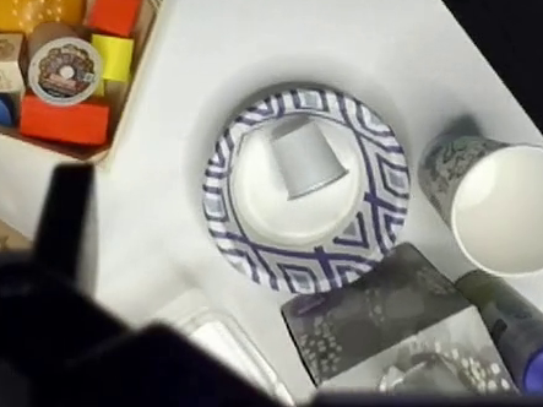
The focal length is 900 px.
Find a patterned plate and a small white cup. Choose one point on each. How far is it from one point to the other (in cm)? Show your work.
Patterned plate: at (292, 267), depth ≈ 66.8 cm
Small white cup: at (505, 188), depth ≈ 60.9 cm
Difference across the image ≈ 15.1 cm
Depth difference = 66.8 - 60.9 = 5.9 cm
Straight-line distance = √(difference across the image² + depth difference²) = √(15.1² + 5.9²) = 16.2 cm
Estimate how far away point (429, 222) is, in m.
0.70
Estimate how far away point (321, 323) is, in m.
0.62
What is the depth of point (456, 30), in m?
0.68
